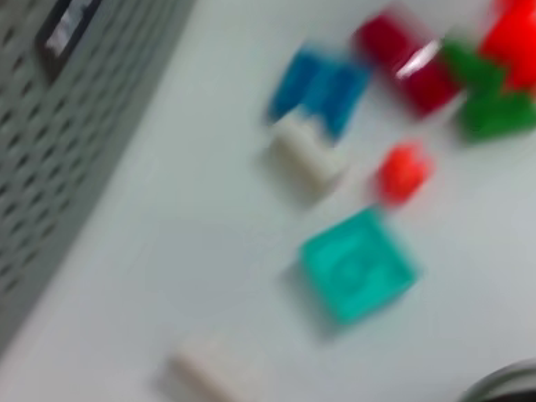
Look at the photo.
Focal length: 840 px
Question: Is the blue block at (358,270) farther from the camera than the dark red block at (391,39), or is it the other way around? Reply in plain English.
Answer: Of the two, the blue block at (358,270) and the dark red block at (391,39), the farther is the dark red block.

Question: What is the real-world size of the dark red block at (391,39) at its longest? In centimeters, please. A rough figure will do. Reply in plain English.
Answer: Measured along its longest side, the dark red block at (391,39) is about 5 centimeters.

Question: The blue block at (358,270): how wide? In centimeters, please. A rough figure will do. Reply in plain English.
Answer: The true width of the blue block at (358,270) is 3 centimeters.

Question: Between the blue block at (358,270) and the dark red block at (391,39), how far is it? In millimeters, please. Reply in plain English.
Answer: The straight-line distance between the dark red block at (391,39) and the blue block at (358,270) is 106 millimeters.

